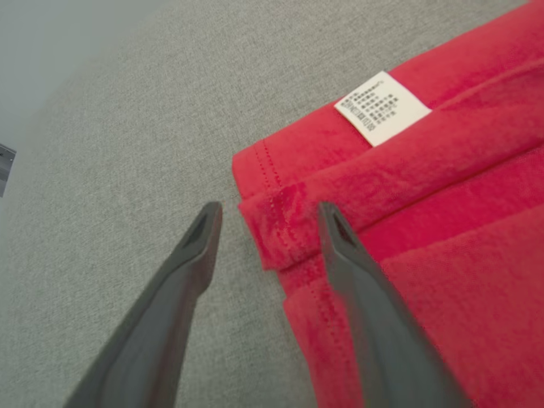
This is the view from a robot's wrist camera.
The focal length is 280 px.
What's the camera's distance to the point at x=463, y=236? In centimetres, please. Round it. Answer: 9 centimetres.
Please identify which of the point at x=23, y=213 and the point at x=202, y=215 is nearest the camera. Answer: The point at x=202, y=215.
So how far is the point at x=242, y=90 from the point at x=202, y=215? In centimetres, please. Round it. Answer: 10 centimetres.
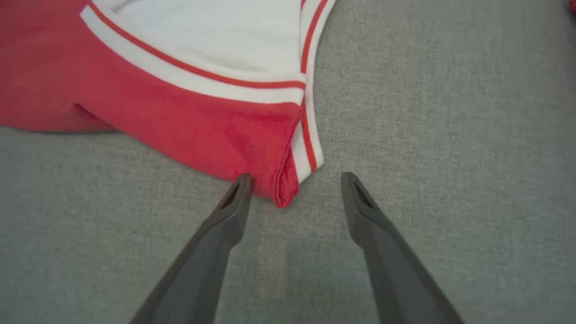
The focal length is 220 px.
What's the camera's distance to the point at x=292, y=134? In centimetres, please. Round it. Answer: 11 centimetres.
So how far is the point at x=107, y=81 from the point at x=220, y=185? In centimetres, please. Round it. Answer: 9 centimetres.
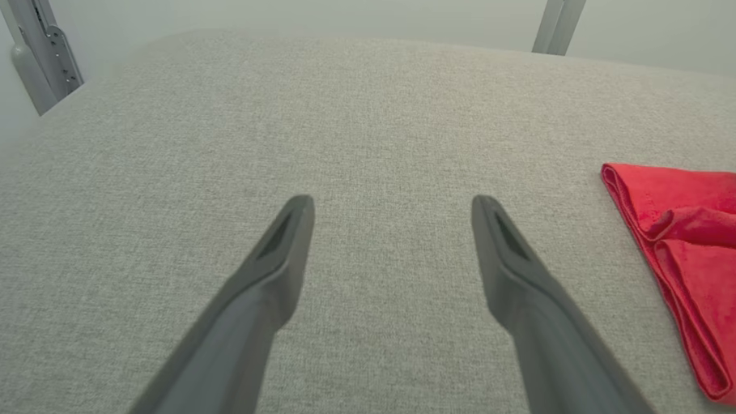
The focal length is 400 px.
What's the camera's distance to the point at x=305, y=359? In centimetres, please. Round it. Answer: 19 centimetres.
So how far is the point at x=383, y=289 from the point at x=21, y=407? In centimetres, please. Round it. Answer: 17 centimetres.
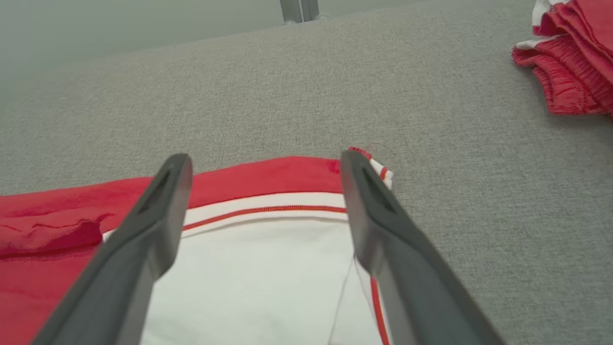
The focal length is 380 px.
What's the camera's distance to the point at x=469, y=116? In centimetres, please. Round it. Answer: 29 centimetres.
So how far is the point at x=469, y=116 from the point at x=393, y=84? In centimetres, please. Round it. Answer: 7 centimetres.
